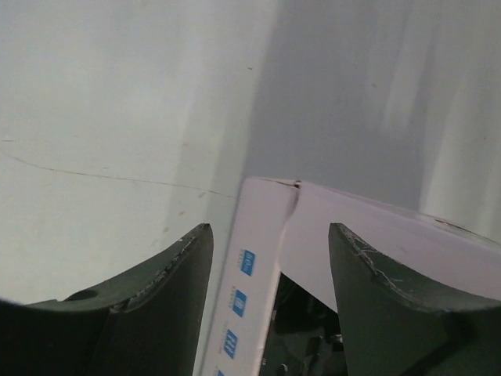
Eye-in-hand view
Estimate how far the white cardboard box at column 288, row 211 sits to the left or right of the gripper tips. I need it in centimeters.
1.1 centimeters to the right
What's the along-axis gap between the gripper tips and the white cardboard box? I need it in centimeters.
4.6 centimeters
